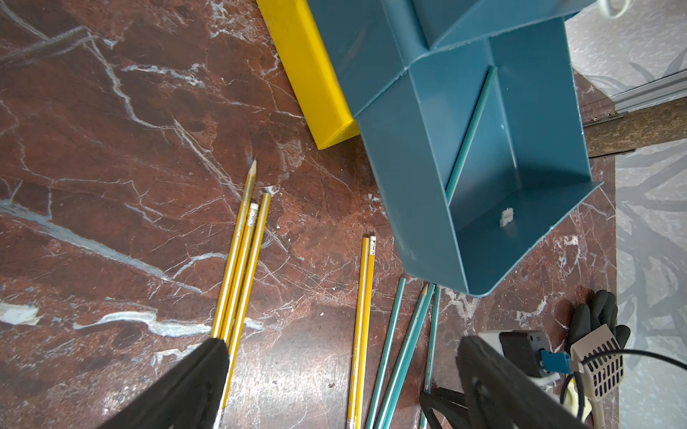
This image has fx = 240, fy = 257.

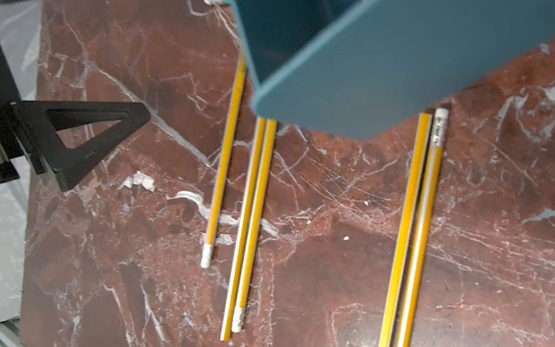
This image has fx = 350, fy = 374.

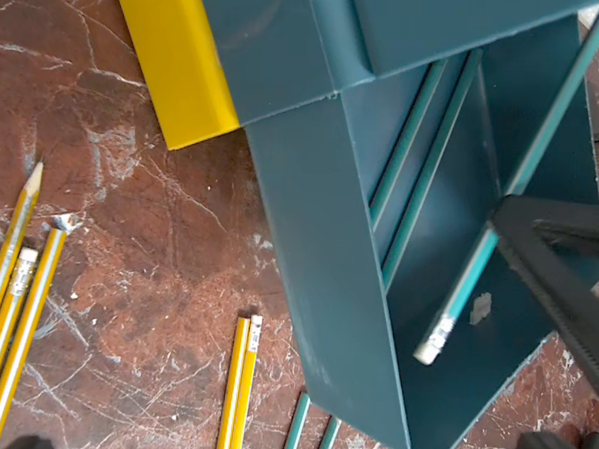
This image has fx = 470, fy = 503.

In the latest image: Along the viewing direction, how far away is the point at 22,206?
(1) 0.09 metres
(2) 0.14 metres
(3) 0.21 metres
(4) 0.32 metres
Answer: (3)
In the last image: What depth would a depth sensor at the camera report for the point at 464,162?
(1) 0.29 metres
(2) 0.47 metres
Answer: (1)
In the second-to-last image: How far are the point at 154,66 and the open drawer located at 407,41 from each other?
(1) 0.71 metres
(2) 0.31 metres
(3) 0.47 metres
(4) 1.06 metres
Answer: (2)
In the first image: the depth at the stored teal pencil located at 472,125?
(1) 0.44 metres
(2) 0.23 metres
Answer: (2)
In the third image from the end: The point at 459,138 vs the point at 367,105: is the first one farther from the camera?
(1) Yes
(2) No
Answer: (1)
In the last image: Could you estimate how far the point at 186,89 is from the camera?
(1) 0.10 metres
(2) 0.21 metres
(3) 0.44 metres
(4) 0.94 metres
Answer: (2)
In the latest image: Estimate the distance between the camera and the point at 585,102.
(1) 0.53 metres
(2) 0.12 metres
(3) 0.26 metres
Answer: (3)
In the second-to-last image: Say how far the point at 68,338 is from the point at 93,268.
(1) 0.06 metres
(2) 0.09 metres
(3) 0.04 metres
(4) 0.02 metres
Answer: (2)
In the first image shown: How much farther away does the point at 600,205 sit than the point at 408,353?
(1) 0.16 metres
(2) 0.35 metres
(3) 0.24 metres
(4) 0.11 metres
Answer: (3)
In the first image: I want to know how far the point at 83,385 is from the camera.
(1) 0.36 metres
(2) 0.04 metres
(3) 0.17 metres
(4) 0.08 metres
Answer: (3)
